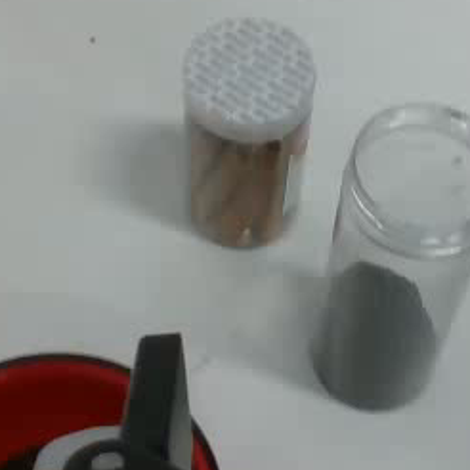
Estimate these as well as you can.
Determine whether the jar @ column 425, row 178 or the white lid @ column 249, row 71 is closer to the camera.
jar
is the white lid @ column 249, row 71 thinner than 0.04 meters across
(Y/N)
N
